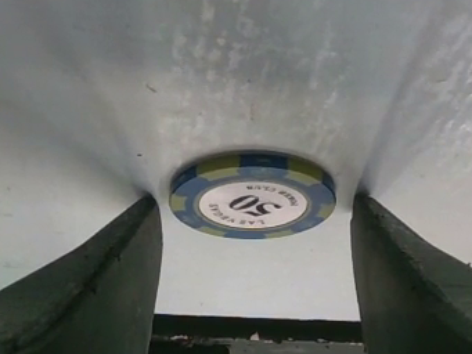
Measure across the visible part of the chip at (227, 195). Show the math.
Actual size ≈ 3.8 cm
Edges: (170, 195), (334, 195)
Size in pixels = 334 − 170 = 164 px
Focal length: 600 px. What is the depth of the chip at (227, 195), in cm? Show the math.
Distance from the camera = focal length × actual size ÷ size in pixels = 600 × 3.8 ÷ 164 = 13.9 cm
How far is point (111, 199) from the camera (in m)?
0.146
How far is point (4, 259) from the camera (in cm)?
18.0
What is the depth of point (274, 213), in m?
0.147
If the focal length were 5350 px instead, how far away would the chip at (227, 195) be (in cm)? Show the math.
Distance from the camera = focal length × actual size ÷ size in pixels = 5350 × 3.8 ÷ 164 = 124.0 cm
